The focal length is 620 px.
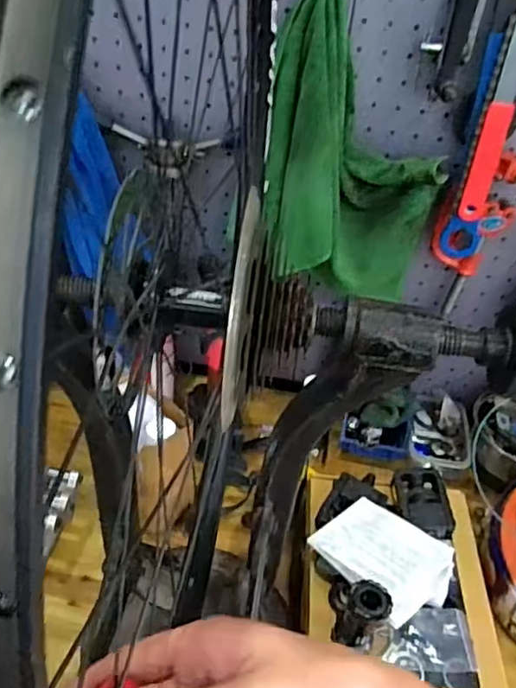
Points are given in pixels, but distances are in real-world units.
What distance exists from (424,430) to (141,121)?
63.9cm

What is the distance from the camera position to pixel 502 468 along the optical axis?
0.941 m

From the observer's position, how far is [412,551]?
72.6 centimetres

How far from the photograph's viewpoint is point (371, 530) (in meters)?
0.751

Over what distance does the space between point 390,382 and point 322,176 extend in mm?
421

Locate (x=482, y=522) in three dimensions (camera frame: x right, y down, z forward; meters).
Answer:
(0.332, 0.264, 0.900)

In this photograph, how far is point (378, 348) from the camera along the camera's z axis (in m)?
0.372

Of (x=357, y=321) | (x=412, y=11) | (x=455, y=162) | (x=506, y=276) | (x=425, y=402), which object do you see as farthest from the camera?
(x=425, y=402)

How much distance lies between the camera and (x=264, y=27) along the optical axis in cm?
51.7

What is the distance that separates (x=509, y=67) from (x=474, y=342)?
45.2cm

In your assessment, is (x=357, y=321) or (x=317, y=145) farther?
(x=317, y=145)

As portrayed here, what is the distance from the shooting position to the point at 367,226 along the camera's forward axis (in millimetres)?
818

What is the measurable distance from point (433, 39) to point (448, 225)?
218 mm

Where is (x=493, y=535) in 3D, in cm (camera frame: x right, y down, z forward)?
(31.7, 25.7, 81.6)

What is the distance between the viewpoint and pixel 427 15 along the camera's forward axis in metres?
0.717

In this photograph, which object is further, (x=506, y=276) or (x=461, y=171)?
(x=506, y=276)

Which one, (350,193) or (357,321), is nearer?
(357,321)

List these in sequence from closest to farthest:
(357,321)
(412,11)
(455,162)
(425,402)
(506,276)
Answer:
(357,321), (412,11), (455,162), (506,276), (425,402)

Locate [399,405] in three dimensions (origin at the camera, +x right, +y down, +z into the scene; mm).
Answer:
(225, 98, 973)

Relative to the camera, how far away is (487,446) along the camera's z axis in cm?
95.7

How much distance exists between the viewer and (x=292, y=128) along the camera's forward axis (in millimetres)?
766

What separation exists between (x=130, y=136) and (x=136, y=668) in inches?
28.23

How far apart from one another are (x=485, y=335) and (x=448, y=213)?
47.0 cm
